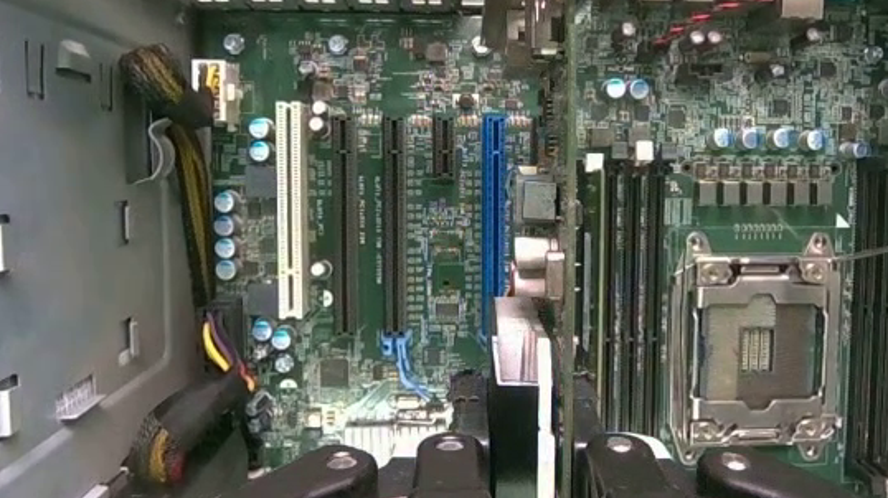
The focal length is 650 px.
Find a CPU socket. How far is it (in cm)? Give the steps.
Pixel: (755, 347)
Edge pixels: (669, 347), (839, 347)
Span in pixels = 839 − 669 = 170 px
True span ≈ 7.7 cm
Depth = focal length × true span / span in pixels = 650 × 7.7 / 170 = 29.4 cm
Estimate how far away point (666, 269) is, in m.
0.278
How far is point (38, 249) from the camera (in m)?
0.163
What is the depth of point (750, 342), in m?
0.281
